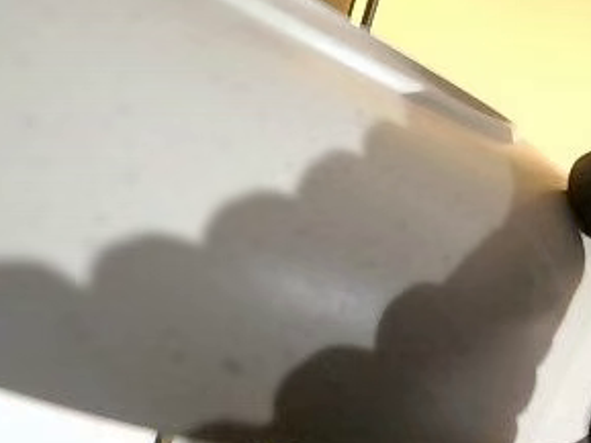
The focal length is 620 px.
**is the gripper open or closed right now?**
can't tell from this view

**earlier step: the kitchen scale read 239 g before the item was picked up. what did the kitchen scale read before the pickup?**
it read 239 g.

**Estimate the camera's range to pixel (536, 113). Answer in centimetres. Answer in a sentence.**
The range from the camera to pixel (536, 113) is 43.6 cm.

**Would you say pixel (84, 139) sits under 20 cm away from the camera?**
Yes

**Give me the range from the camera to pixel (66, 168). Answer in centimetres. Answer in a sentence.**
The camera is separated from pixel (66, 168) by 7.6 cm.

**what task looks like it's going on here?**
unclear, maybe handling something smooth

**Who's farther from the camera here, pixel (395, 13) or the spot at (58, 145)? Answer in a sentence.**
Ranking pixel (395, 13) and the spot at (58, 145) by depth, the farther comes out as pixel (395, 13).

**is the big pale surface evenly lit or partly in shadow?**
it's partly in shadow, with dark scalloped shapes falling across it.

